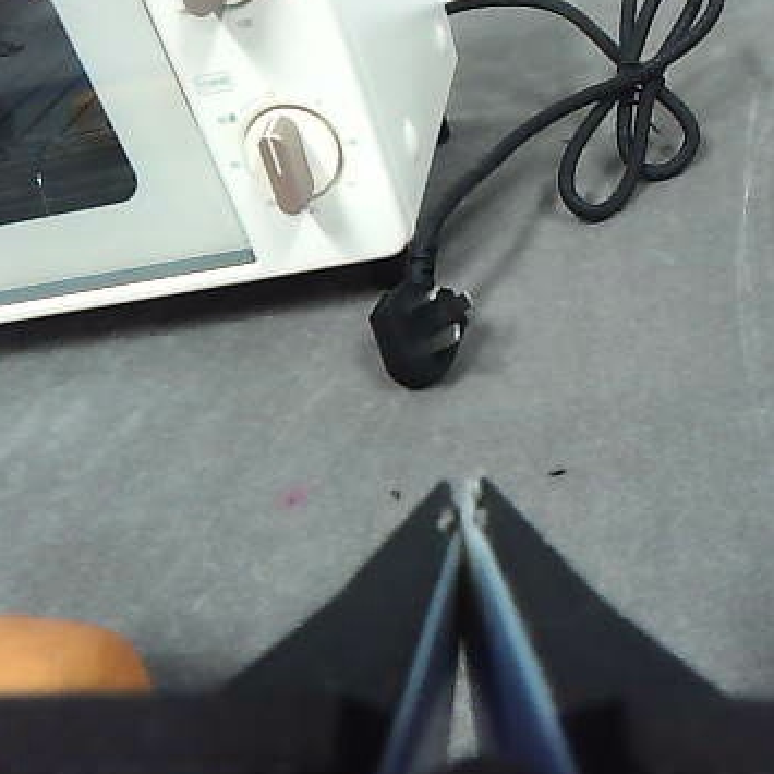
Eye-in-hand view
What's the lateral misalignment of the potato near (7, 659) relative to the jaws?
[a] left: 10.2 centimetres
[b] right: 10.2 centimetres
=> a
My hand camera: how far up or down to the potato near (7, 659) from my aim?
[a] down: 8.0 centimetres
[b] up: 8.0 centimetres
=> a
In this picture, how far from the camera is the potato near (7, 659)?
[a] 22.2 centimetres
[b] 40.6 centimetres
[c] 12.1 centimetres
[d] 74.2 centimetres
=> a
